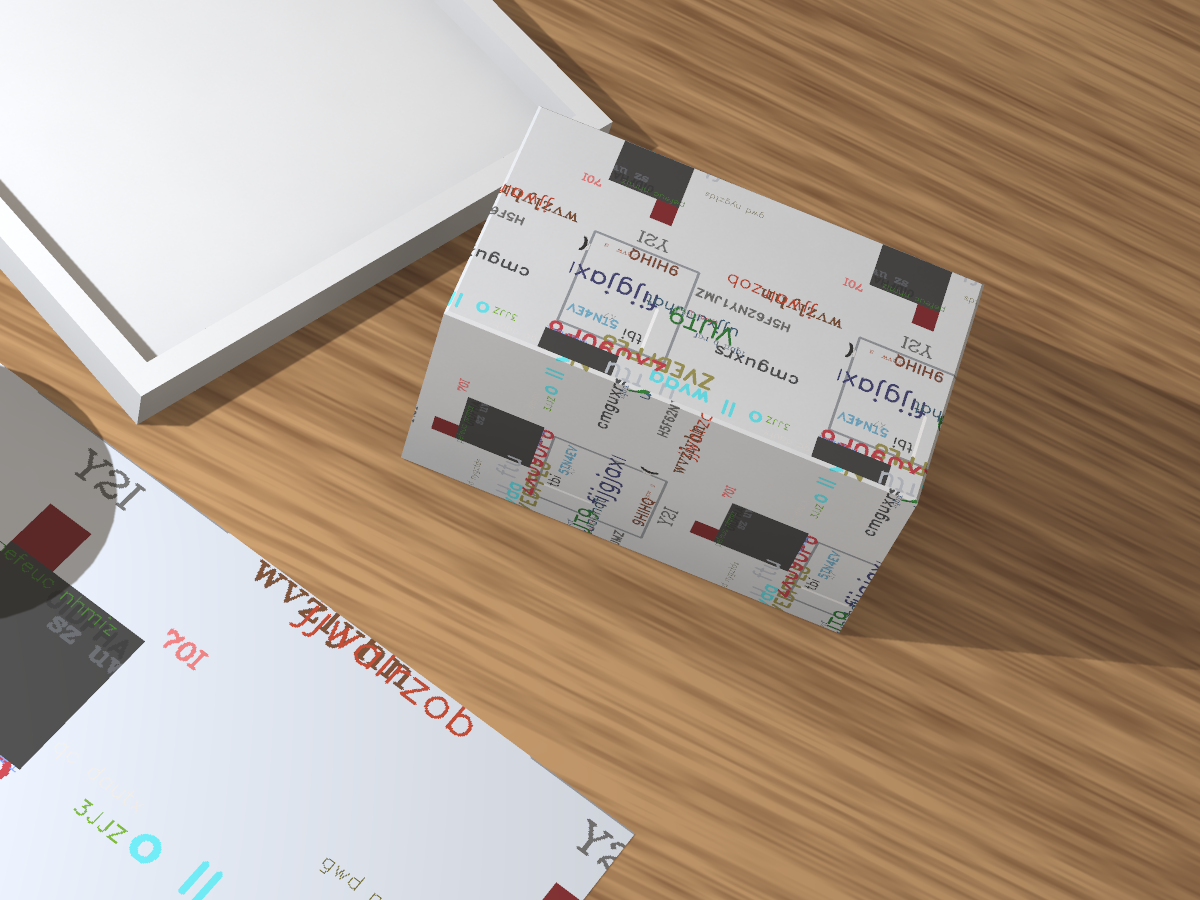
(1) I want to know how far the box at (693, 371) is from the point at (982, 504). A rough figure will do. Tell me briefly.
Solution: ~12 centimetres
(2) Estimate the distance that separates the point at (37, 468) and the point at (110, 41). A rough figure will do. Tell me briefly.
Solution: Close to 14 centimetres.
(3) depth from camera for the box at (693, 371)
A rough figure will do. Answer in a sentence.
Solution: It's roughly 68 centimetres from the lens.
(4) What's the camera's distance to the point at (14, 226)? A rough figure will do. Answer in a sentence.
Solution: It's 72 centimetres away.
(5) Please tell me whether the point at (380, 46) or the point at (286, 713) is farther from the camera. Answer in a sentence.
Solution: The point at (380, 46) lies farther out.
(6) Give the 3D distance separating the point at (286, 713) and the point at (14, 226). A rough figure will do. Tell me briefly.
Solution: roughly 15 centimetres
